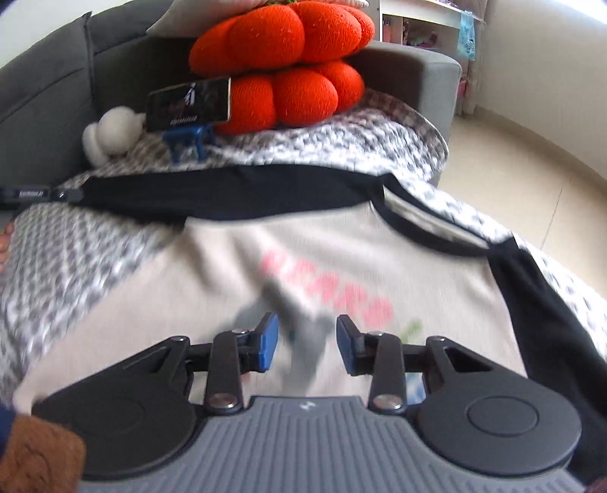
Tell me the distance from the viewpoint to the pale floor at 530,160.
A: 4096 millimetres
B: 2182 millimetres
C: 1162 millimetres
C

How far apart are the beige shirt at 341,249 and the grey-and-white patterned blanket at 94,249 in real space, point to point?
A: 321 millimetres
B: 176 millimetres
A

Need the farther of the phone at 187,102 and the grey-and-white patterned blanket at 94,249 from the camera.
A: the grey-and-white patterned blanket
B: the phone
B

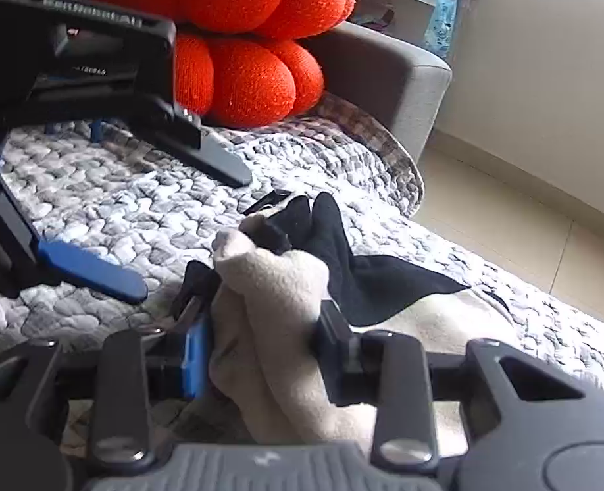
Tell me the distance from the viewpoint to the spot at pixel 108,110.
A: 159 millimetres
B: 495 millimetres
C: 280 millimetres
A

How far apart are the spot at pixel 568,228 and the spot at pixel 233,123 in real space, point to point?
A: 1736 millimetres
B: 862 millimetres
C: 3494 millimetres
A

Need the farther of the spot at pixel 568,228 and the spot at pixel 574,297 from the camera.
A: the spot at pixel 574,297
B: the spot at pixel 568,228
B

